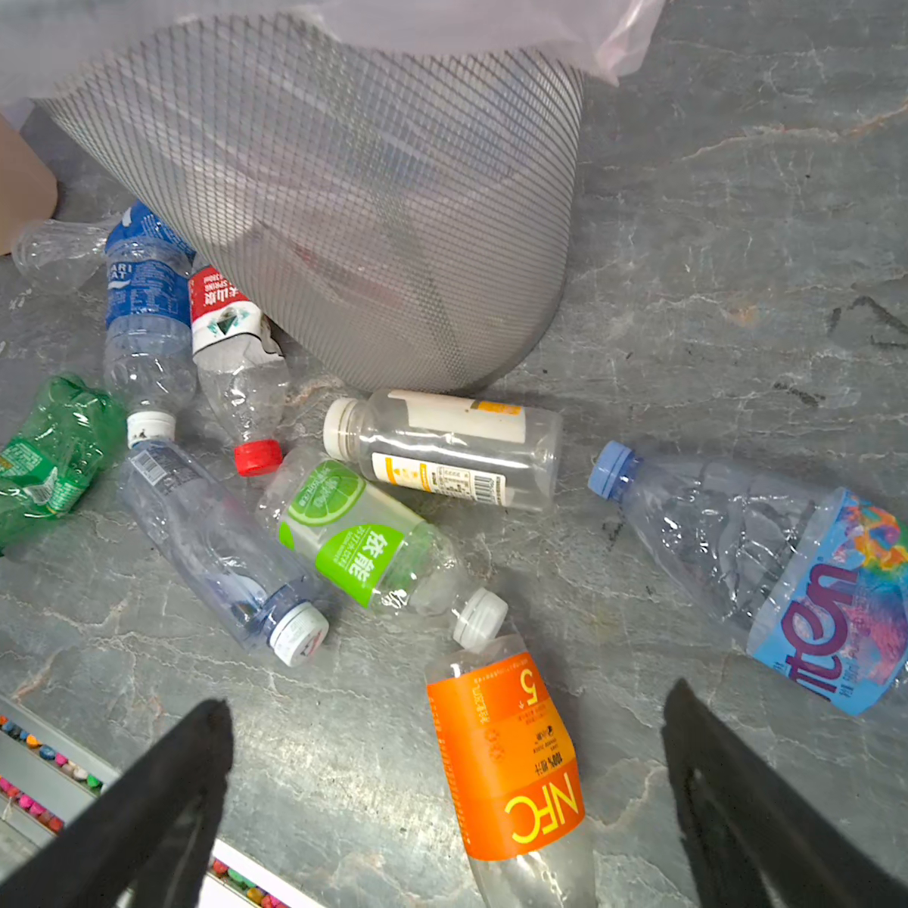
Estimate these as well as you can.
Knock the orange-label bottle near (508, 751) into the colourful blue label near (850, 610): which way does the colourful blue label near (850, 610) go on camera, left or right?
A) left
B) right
B
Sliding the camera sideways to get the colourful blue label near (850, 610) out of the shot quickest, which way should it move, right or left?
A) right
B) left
B
